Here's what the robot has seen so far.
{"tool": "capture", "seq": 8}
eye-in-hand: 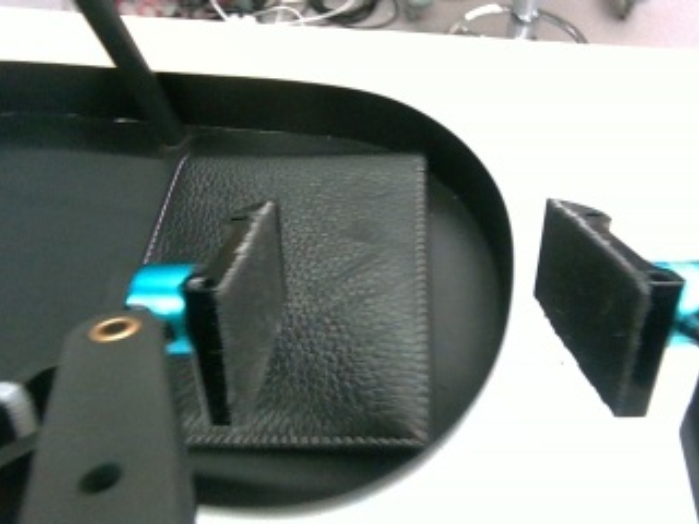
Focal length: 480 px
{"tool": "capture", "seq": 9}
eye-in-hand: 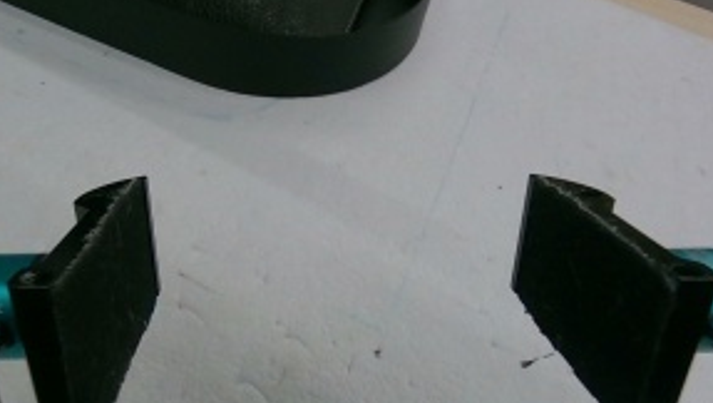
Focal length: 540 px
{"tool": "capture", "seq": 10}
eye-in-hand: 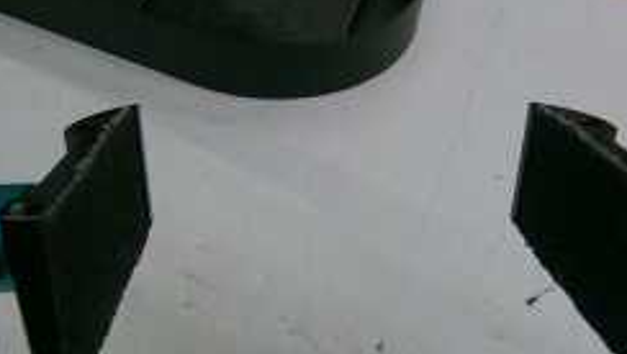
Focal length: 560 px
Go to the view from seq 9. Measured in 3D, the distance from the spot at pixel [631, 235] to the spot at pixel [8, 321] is 95 millimeters.
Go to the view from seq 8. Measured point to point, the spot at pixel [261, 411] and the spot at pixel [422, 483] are 53 millimeters apart.
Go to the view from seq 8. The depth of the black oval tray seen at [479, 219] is 175 millimeters.
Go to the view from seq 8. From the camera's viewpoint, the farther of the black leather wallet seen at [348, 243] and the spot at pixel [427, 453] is the black leather wallet seen at [348, 243].
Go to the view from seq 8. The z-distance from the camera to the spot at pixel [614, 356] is 78 millimeters.
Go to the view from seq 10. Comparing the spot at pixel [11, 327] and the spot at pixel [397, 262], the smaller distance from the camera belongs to the spot at pixel [11, 327].
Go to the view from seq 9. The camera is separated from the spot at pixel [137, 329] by 94 millimeters.
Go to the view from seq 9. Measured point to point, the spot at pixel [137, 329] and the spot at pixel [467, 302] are 115 millimeters apart.
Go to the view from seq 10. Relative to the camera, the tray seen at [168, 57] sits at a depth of 232 millimeters.
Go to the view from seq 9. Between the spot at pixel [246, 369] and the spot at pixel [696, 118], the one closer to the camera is the spot at pixel [246, 369].
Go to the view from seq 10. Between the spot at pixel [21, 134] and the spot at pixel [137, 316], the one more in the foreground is the spot at pixel [137, 316].
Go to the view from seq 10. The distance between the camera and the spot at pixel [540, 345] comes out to 177 millimeters.
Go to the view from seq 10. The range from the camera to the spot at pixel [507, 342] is 176 millimeters.
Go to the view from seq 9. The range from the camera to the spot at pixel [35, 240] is 158 millimeters.
